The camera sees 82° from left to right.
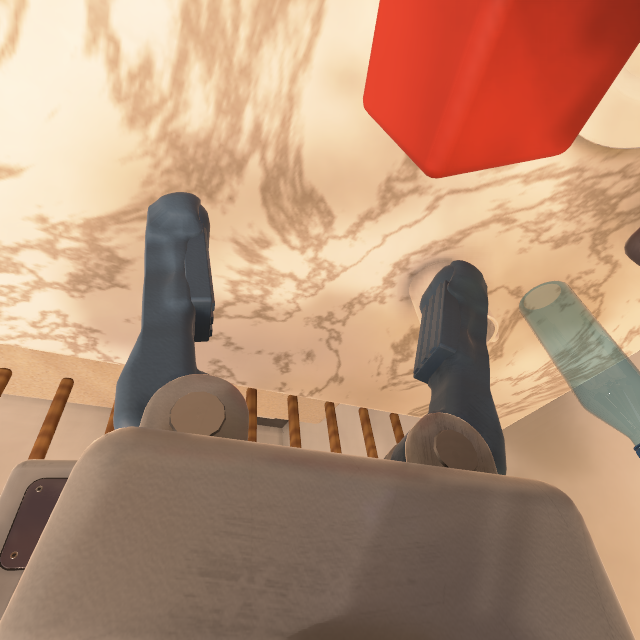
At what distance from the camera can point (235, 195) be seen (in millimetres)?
367

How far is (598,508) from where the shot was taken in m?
0.83

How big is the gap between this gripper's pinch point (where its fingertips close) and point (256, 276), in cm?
33.6

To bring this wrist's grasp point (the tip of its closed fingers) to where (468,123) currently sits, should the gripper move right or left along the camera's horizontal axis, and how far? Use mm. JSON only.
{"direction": "right", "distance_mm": 38}

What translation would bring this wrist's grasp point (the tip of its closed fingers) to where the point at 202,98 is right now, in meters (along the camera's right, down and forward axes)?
(-0.098, -0.160, 0.180)

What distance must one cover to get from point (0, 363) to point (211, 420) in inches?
46.71

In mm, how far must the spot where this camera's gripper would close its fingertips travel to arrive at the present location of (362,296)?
376

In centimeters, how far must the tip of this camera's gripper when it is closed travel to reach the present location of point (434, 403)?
5.8

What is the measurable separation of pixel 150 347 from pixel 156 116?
0.31m

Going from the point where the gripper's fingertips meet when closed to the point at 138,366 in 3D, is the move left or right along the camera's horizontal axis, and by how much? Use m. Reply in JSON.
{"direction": "left", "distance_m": 0.036}

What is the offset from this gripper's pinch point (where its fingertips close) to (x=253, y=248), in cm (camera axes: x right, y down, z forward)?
(-7.7, -5.9, 29.5)

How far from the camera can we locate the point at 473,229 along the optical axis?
0.43m

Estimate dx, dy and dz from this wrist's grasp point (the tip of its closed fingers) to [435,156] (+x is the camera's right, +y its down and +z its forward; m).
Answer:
(0.032, -0.026, -0.014)

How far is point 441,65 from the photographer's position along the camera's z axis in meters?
0.10

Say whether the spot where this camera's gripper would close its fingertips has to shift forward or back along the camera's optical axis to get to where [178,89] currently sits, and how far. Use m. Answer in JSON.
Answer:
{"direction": "forward", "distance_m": 0.174}

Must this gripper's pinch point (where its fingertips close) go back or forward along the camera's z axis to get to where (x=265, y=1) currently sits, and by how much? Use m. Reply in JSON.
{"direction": "forward", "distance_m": 0.140}

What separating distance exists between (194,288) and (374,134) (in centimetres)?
31.1

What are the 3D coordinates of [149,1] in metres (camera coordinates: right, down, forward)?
(-0.118, -0.220, 0.255)

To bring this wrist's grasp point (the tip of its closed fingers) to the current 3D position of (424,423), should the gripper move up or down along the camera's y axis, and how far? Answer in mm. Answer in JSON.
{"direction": "down", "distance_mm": 43}

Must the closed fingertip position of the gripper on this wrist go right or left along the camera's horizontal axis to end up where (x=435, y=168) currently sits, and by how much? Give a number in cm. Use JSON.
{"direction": "right", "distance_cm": 3.3}
